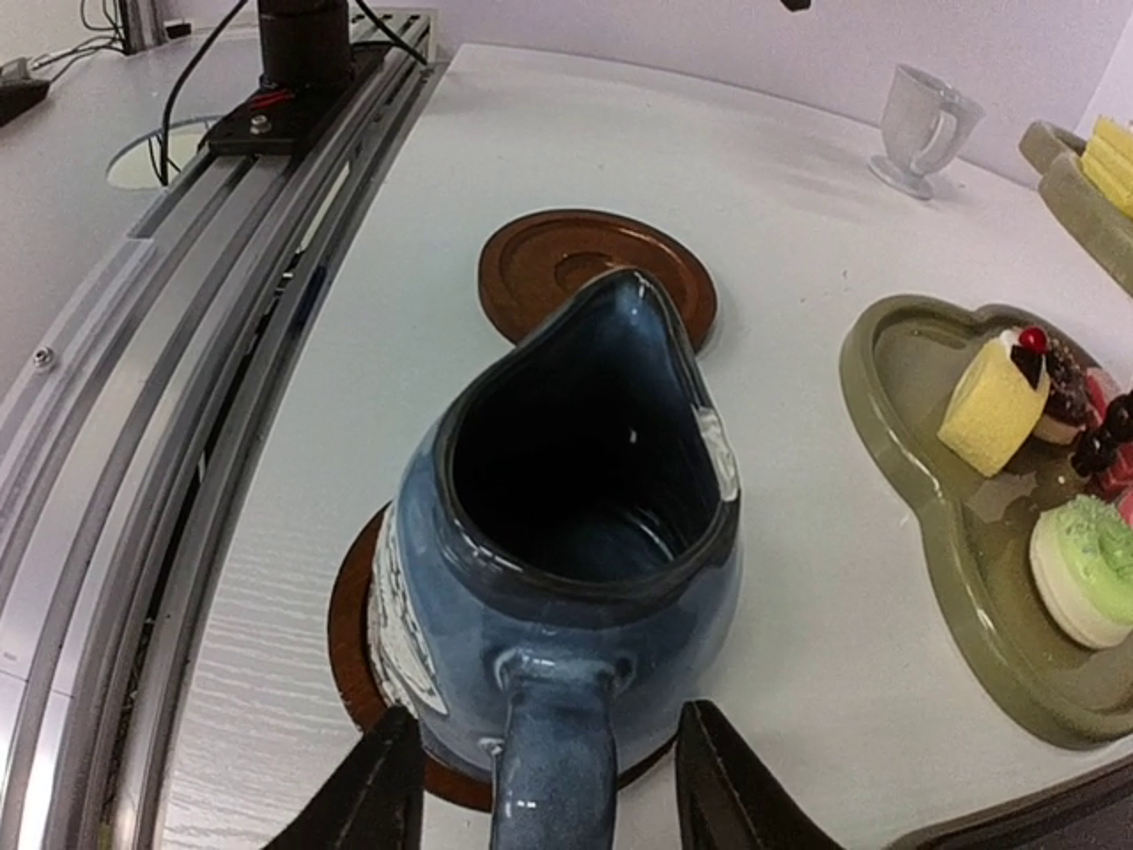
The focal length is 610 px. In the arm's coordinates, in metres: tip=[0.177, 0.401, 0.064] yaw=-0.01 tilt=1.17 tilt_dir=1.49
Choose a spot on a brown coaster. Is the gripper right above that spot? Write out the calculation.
Brown coaster: at (540, 257)
Spot straight below the gripper: (550, 736)
Error right in the picture ≈ 0.008 m
Error up in the picture ≈ 0.216 m
Picture right, in the arm's axes = (cos(yaw), sin(yaw)) = (cos(-0.01), sin(-0.01)) = (1.000, -0.010)
Picture up, in the arm's axes = (-sin(yaw), cos(yaw)) = (0.010, 1.000)
Move = error right × picture right + error up × picture up = 0.008 × (1.000, -0.010) + 0.216 × (0.010, 1.000) = (0.010, 0.216) m
Target = tip + move = (0.177, 0.401) + (0.010, 0.216) = (0.187, 0.617) m
Length of the move = √(0.010² + 0.216²) = 0.216 m
Lined up (within 0.02 m)? 0.216 ≥ 0.02, so no
